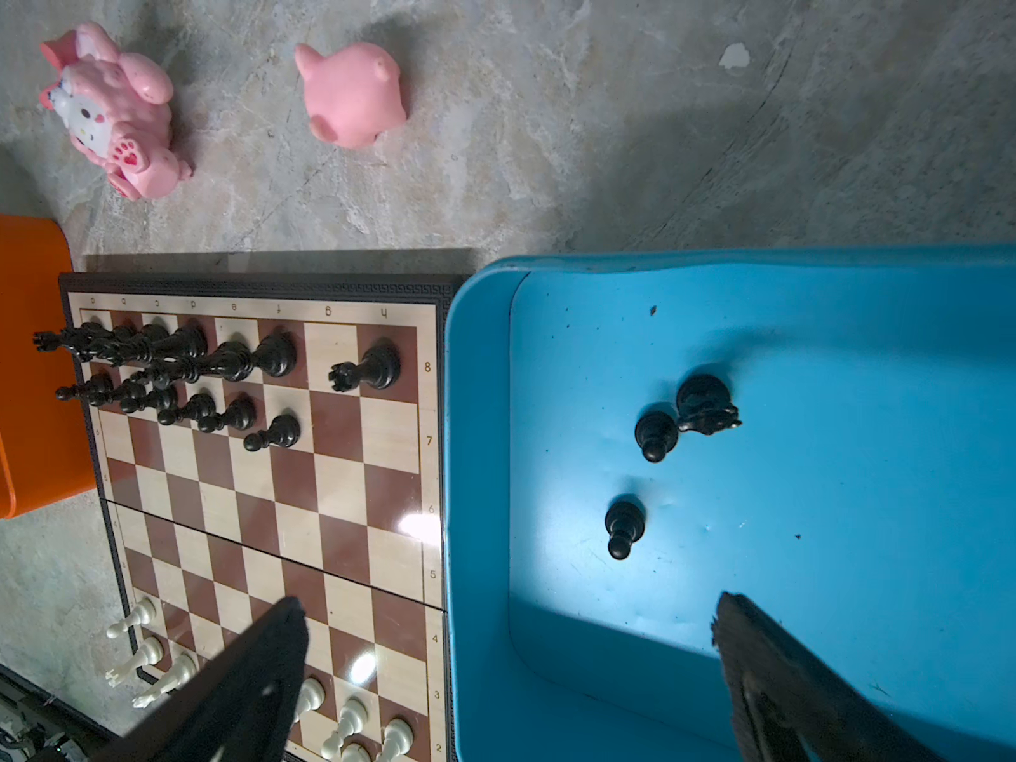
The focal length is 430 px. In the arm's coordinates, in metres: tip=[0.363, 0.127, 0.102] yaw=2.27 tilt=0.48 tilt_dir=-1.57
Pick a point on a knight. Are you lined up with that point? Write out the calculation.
Knight: pixel (706, 407)
Going straight down, the gripper lands at: (586, 469)
Error right in the image ≈ 0.042 m
Error up in the image ≈ 0.034 m
Image right, in the arm's axes = (cos(yaw), sin(yaw)) = (cos(2.27), sin(2.27)) = (-0.644, 0.765)
Image up, in the arm's axes = (-sin(yaw), cos(yaw)) = (-0.765, -0.644)
Move = error right × image right + error up × image up = 0.042 × (-0.644, 0.765) + 0.034 × (-0.765, -0.644) = (-0.053, 0.010) m
New position = tip + move = (0.363, 0.127) + (-0.053, 0.010) = (0.310, 0.137) m
Length of the move = √((-0.053)² + 0.010²) = 0.054 m
Lined up (within 0.02 m)? 0.054 ≥ 0.02, so no
